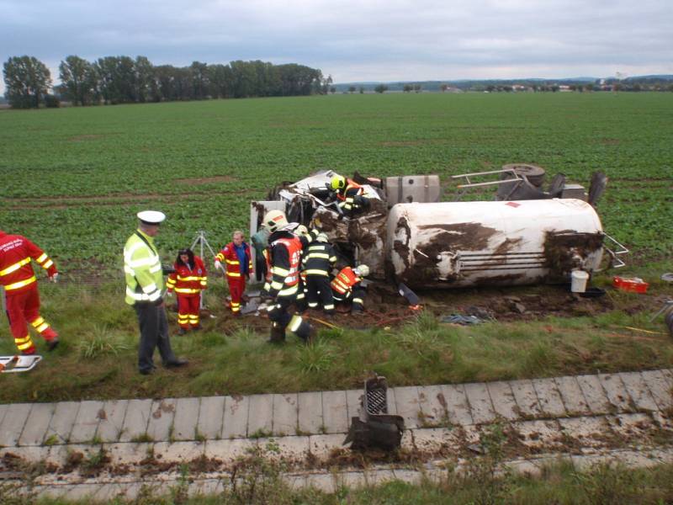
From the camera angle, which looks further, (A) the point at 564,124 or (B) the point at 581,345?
(A) the point at 564,124

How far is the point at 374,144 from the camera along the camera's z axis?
3228cm

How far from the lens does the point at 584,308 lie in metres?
7.89

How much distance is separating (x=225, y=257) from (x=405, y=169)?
16188mm

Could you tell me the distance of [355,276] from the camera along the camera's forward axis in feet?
25.9

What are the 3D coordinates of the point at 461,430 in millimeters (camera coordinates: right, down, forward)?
(1214, 1730, 5281)

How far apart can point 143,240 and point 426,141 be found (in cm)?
2890

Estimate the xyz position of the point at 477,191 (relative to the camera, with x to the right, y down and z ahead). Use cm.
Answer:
(450, -195, 1734)

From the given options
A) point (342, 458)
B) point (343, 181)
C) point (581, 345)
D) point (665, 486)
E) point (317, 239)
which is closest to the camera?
point (665, 486)

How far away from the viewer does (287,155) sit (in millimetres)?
28719

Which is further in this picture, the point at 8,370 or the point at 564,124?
the point at 564,124

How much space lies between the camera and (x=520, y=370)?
5.74m

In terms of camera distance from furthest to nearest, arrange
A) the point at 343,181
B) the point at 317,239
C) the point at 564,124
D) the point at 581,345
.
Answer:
the point at 564,124
the point at 343,181
the point at 317,239
the point at 581,345

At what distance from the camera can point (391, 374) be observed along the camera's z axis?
18.7 feet

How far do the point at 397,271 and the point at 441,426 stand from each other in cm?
332

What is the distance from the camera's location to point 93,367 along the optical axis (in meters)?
5.84

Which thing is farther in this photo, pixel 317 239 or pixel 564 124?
pixel 564 124

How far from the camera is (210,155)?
29406 millimetres

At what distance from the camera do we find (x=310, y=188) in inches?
387

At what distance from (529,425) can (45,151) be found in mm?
35405

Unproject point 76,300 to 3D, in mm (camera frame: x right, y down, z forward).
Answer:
(-3984, 727, 8312)

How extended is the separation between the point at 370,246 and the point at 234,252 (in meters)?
2.14

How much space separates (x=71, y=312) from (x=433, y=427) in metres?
5.21
